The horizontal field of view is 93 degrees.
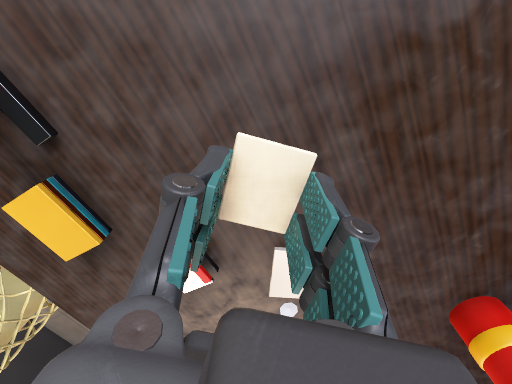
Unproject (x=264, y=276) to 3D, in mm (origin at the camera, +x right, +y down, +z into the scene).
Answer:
(16, 161, 467)

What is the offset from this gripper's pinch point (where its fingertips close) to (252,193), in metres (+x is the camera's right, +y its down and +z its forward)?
(-0.004, -0.011, 0.011)

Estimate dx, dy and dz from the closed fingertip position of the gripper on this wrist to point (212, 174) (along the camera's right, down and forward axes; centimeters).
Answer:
(-2.1, -1.9, -2.9)

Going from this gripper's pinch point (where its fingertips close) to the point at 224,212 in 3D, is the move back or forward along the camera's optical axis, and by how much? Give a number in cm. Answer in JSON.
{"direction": "forward", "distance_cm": 1.8}

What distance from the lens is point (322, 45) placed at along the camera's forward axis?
28.6cm

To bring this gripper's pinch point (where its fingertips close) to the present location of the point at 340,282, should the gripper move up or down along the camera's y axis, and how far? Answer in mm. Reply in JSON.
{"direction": "down", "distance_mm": 21}

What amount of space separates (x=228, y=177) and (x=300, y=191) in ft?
0.142

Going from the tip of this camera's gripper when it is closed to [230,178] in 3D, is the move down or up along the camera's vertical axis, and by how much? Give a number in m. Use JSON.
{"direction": "up", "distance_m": 0.019}

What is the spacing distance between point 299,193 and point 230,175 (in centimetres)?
4.2

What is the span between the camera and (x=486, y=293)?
473mm

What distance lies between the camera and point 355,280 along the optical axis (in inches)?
3.03

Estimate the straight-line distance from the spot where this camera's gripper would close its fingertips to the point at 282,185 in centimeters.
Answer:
2.2

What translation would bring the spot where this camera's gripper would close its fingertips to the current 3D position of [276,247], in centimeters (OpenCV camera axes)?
(3.4, 8.6, 29.3)

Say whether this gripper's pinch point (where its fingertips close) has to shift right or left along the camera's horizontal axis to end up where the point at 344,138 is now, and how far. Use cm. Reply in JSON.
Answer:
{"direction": "right", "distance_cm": 12.0}

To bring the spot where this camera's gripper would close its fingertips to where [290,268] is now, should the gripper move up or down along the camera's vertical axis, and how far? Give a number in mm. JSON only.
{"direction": "down", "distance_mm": 31}

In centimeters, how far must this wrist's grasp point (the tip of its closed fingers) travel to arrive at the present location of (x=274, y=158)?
3.1

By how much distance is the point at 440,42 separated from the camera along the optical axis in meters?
0.282

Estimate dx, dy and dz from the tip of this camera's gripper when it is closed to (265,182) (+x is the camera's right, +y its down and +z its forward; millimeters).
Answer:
(3, -17, 8)

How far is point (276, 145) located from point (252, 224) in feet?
0.178

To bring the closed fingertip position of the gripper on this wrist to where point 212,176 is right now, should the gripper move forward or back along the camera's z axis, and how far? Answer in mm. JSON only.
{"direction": "back", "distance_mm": 32}
